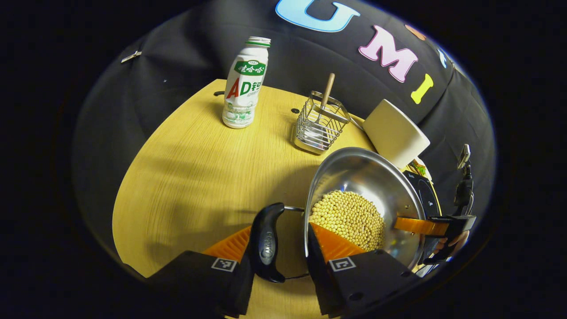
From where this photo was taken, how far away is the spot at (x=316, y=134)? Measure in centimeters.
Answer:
Around 24.7 cm.
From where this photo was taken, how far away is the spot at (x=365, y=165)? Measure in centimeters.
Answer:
Around 21.4 cm.
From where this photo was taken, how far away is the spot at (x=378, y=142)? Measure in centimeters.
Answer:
Around 37.8 cm.
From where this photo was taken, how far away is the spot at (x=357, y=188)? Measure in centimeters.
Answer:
Around 23.3 cm.
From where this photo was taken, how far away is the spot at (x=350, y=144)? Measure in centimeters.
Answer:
Around 35.4 cm.
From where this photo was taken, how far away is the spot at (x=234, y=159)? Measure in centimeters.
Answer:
Around 20.3 cm.
